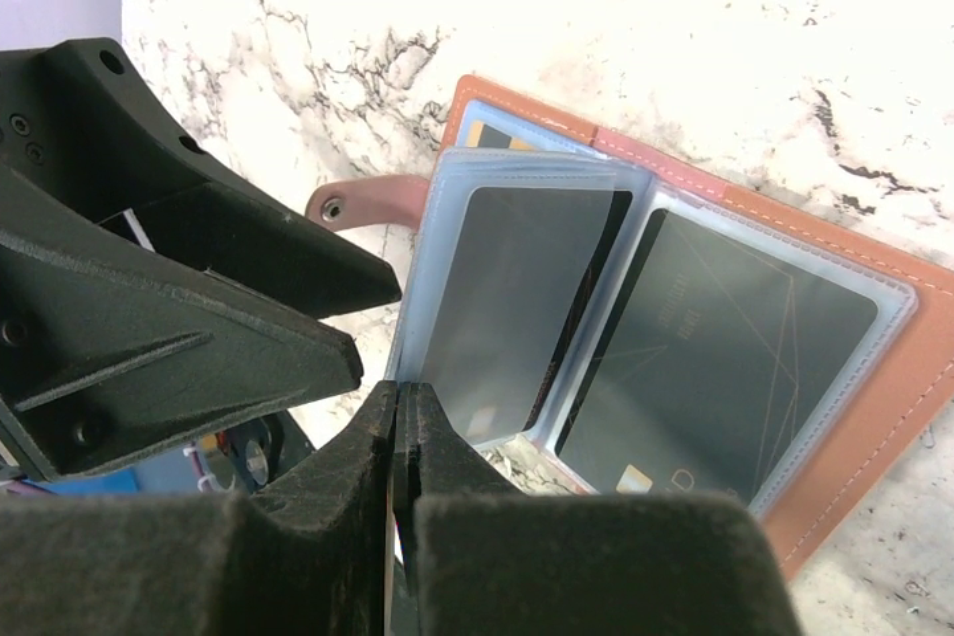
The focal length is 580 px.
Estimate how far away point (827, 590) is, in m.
0.139
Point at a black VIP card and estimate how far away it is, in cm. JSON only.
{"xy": [736, 331], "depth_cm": 14.3}
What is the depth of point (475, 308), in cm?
14.4
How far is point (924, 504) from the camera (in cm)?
12.2
